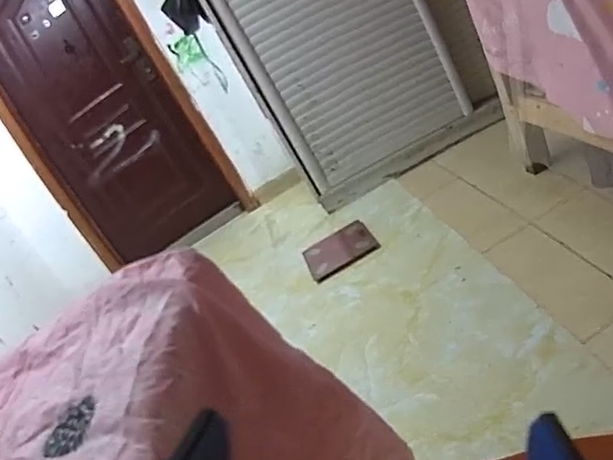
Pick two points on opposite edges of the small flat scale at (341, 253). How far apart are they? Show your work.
True span ≈ 26.9 cm
Edges: (308, 269), (371, 232)
Apparent span = √((371 − 308)² + (269 − 232)²) = 73 px
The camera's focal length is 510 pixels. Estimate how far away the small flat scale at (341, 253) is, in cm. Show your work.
Depth = focal length × true span ÷ apparent span = 510 × 26.9 ÷ 73 = 187.9 cm
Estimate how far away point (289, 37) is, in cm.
176.7
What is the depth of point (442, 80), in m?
2.023
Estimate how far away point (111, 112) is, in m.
2.256
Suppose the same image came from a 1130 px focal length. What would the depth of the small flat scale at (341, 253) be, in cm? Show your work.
Depth = focal length × true span ÷ apparent span = 1130 × 26.9 ÷ 73 = 416.4 cm
